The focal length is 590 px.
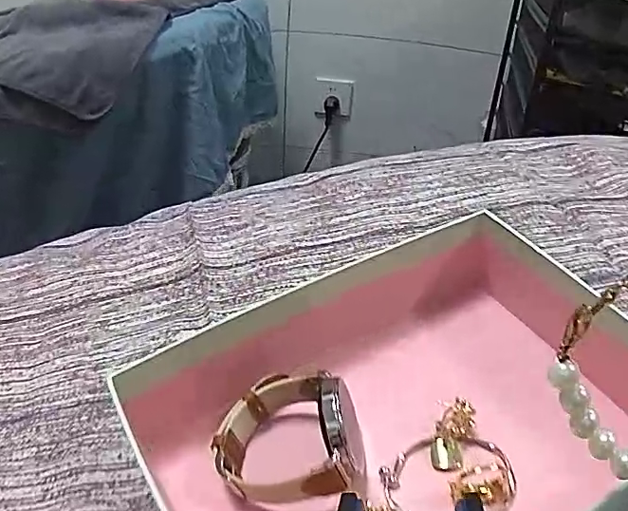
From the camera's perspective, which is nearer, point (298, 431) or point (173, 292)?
point (298, 431)

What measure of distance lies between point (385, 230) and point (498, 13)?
40.30 inches

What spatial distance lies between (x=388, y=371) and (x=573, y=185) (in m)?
0.235

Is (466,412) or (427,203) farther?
(427,203)

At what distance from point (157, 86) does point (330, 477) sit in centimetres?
66.8

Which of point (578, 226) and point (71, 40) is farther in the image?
point (71, 40)

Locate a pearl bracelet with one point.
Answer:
[599, 431]

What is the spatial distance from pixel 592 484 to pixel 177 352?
182mm

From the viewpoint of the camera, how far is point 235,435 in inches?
9.22

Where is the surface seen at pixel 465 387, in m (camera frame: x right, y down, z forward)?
(0.070, 0.061, 0.259)

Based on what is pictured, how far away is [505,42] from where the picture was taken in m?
1.201

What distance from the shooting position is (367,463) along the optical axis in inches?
9.11

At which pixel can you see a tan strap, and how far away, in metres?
[295,445], 0.241 metres

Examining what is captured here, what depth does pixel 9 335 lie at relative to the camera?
0.312 meters

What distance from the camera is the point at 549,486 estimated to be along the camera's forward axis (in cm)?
21.3

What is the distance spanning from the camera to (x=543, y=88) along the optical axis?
2.536ft

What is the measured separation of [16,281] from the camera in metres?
0.355

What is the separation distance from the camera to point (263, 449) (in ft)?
0.788

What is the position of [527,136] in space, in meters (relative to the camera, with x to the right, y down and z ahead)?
(0.307, -0.184, 0.811)
